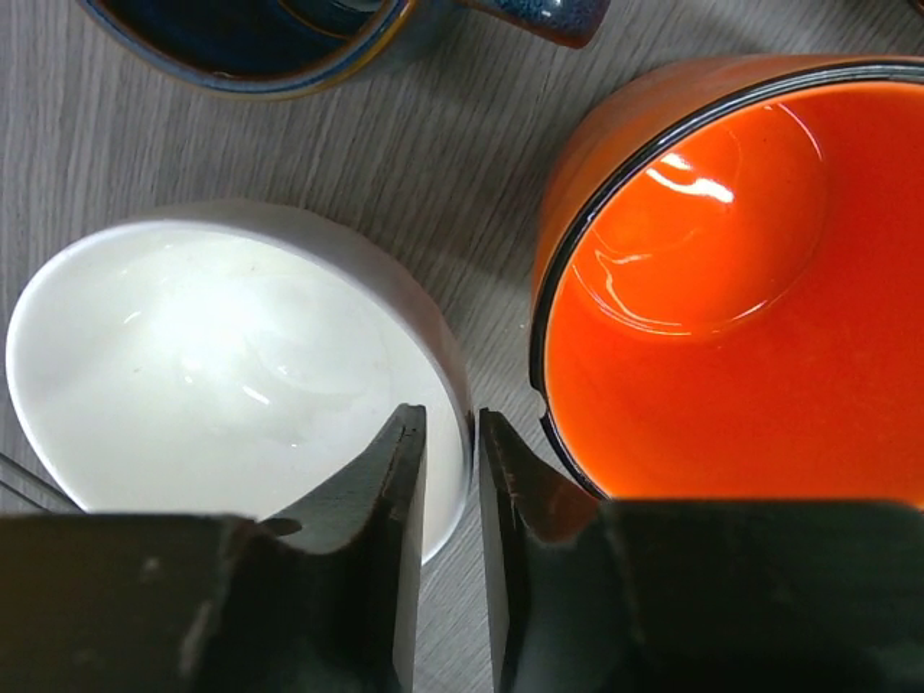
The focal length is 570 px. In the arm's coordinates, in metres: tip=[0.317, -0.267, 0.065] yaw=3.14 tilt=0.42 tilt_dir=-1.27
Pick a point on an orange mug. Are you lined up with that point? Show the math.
Orange mug: pixel (722, 289)
Where the gripper would land: (470, 338)
Gap right in the picture: about 0.075 m
Gap up in the picture: about 0.025 m
Picture right, in the arm's axes = (cos(yaw), sin(yaw)) = (cos(3.14), sin(3.14)) = (-1.000, 0.002)
Picture up, in the arm's axes = (-sin(yaw), cos(yaw)) = (-0.002, -1.000)
Move = gap right * picture right + gap up * picture up = 0.075 * (-1.000, 0.002) + 0.025 * (-0.002, -1.000) = (-0.075, -0.025) m
New position = tip + move = (0.317, -0.267) + (-0.075, -0.025) = (0.242, -0.292) m
Distance to move = sqrt((-0.075)^2 + (-0.025)^2) = 0.079 m
Lined up (within 0.02 m)? 0.079 >= 0.02, so no
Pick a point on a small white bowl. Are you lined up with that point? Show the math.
Small white bowl: pixel (215, 376)
Where the gripper would land: (470, 338)
Gap right in the picture: about -0.082 m
Gap up in the picture: about -0.008 m
Picture right, in the arm's axes = (cos(yaw), sin(yaw)) = (cos(3.14), sin(3.14)) = (-1.000, 0.002)
Picture up, in the arm's axes = (-sin(yaw), cos(yaw)) = (-0.002, -1.000)
Move = gap right * picture right + gap up * picture up = -0.082 * (-1.000, 0.002) + (-0.008) * (-0.002, -1.000) = (0.082, 0.008) m
New position = tip + move = (0.317, -0.267) + (0.082, 0.008) = (0.399, -0.259) m
Distance to move = sqrt(0.082^2 + 0.008^2) = 0.082 m
Lined up (within 0.02 m)? 0.082 >= 0.02, so no
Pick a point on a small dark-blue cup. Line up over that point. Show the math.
Small dark-blue cup: pixel (259, 38)
Where the gripper would land: (470, 338)
Gap right in the picture: about -0.037 m
Gap up in the picture: about 0.088 m
Picture right, in the arm's axes = (cos(yaw), sin(yaw)) = (cos(3.14), sin(3.14)) = (-1.000, 0.002)
Picture up, in the arm's axes = (-sin(yaw), cos(yaw)) = (-0.002, -1.000)
Move = gap right * picture right + gap up * picture up = -0.037 * (-1.000, 0.002) + 0.088 * (-0.002, -1.000) = (0.037, -0.088) m
New position = tip + move = (0.317, -0.267) + (0.037, -0.088) = (0.354, -0.355) m
Distance to move = sqrt(0.037^2 + (-0.088)^2) = 0.095 m
Lined up before moving (within 0.02 m)? 0.095 >= 0.02, so no
